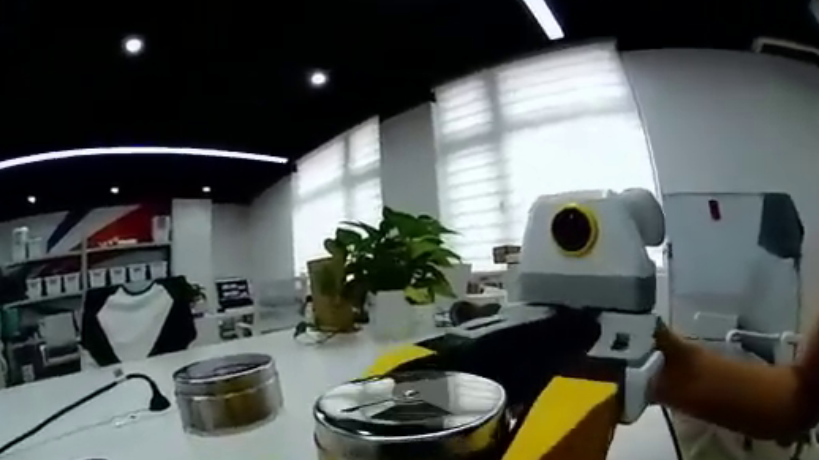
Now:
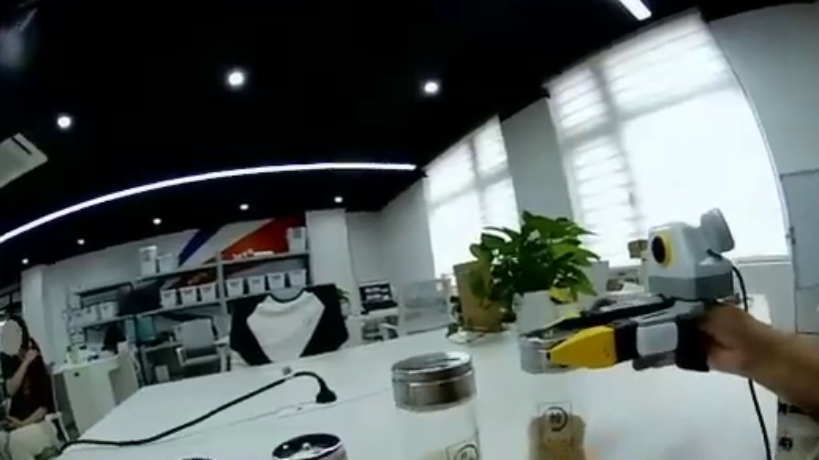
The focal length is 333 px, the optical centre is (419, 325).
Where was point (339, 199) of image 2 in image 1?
[206, 189]
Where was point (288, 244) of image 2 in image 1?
[152, 233]
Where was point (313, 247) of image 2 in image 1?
[176, 238]
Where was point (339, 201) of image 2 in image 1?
[206, 191]
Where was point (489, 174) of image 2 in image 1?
[359, 172]
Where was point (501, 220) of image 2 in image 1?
[363, 217]
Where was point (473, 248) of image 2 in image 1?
[327, 244]
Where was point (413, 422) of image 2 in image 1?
[202, 448]
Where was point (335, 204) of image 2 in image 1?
[203, 194]
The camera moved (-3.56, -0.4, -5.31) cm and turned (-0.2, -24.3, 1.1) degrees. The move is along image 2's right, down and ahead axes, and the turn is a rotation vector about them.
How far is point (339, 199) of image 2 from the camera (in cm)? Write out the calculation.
Same point in image 1: (206, 189)
Lens distortion: too large to triangulate
Depth by eye: about 528.2 cm
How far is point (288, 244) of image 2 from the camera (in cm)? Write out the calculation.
Same point in image 1: (152, 233)
Lens distortion: too large to triangulate
Depth by eye: about 501.0 cm
